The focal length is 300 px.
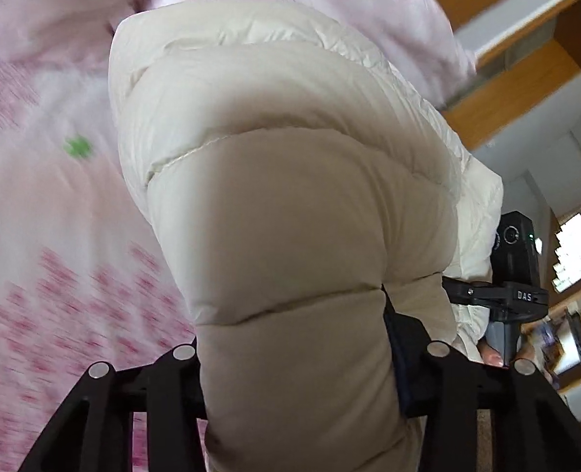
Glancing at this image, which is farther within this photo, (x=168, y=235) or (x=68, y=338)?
(x=68, y=338)

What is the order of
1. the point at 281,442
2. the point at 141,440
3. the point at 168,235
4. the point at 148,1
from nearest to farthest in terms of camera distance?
the point at 281,442
the point at 168,235
the point at 141,440
the point at 148,1

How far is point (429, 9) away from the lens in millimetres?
253

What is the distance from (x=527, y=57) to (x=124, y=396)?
2192 millimetres

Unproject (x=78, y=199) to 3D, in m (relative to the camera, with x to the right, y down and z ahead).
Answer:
(-0.129, -0.019, 0.147)

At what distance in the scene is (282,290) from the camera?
0.246 feet

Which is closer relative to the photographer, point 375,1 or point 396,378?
point 396,378

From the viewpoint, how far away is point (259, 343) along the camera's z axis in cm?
7.2

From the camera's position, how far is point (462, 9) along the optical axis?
436mm

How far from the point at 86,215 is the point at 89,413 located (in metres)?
0.131

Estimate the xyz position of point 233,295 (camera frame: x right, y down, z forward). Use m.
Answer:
(-0.014, 0.015, 0.074)

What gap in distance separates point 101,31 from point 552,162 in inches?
150.78

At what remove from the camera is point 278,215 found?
78mm

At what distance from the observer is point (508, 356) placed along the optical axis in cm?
18.8

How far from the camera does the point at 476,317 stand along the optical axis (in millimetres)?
177

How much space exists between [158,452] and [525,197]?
162.07 inches

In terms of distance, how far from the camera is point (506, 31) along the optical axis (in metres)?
0.537

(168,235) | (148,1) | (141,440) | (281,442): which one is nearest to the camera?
(281,442)

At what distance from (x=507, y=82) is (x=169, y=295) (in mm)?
2023

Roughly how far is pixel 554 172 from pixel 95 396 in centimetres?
385.9

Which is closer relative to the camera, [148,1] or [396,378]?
[396,378]

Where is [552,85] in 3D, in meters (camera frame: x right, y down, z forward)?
(1.594, -0.901, 1.125)

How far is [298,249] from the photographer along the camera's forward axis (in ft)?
0.252
